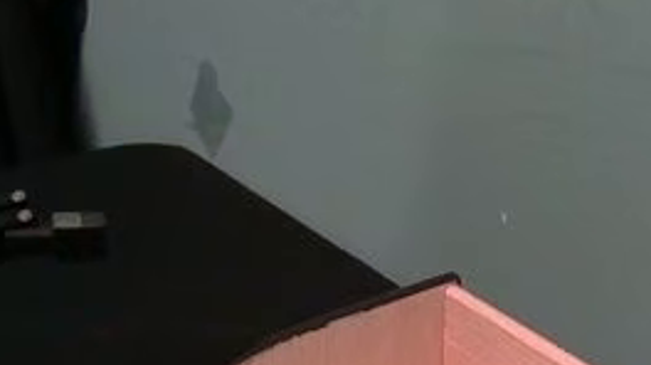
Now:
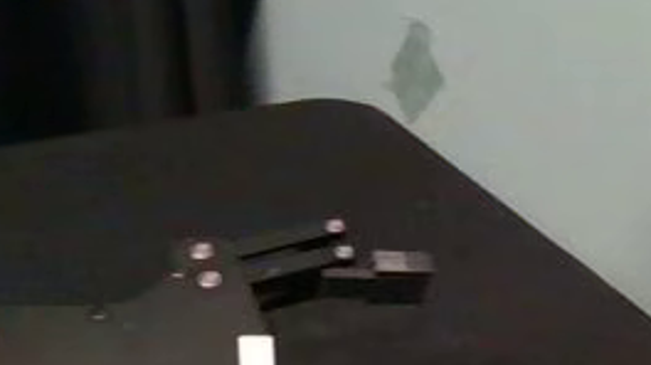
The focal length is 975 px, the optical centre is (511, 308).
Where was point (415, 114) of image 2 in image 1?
[215, 148]
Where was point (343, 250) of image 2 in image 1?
[24, 214]
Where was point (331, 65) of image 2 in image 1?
[143, 114]
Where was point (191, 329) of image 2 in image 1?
out of view
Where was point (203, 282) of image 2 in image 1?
out of view
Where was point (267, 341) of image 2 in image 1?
out of view
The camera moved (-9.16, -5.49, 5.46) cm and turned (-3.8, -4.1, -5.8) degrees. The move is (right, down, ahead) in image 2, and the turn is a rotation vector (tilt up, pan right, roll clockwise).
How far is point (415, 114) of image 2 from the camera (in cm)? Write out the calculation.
Match in image 1: (215, 148)
Lens distortion: small
Without the rotation = (215, 148) rotated by (3.8, 4.1, 5.8) degrees = (307, 59)
Shift in x = 307 - 415 = -108 px
Pixels from centre = 307 - 511 = -204 px
Depth = (focal length * move right - pixels from centre * move ahead) / shift = (975 * (-9.16) - (-204) * 5.46) / (-108) = (-8931 - (-1113.84)) / (-108) = -7817.16 / (-108) = 72.4 cm
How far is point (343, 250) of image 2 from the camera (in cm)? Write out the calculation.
Match in image 1: (24, 214)
Lens distortion: small
Without the rotation = (24, 214) rotated by (3.8, 4.1, 5.8) degrees = (119, 108)
Shift in x = 119 - 343 = -224 px
Pixels from centre = 119 - 511 = -392 px
Depth = (focal length * move right - pixels from centre * move ahead) / shift = (975 * (-9.16) - (-392) * 5.46) / (-224) = (-8931 - (-2140.32)) / (-224) = -6790.68 / (-224) = 30.3 cm
